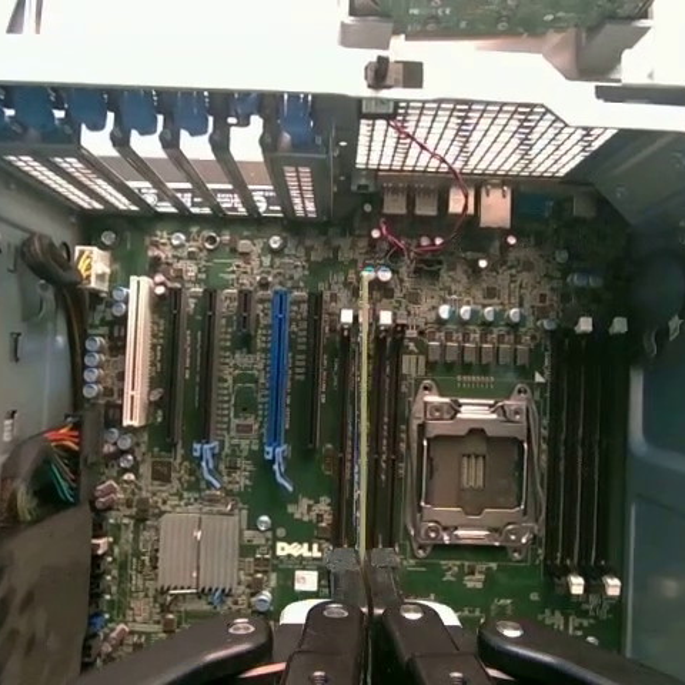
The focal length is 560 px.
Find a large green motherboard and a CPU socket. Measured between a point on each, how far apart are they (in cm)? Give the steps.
Large green motherboard: at (230, 495), depth ≈ 33.2 cm
CPU socket: at (474, 493), depth ≈ 33.0 cm
Difference across the image ≈ 14.4 cm
Depth difference = 33.2 − 33.0 = 0.2 cm
Total distance = √(difference across the image² + depth difference²) = √(14.4² + 0.2²) = 14.4 cm
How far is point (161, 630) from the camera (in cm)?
32.9
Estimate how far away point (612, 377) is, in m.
0.334
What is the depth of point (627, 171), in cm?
26.1
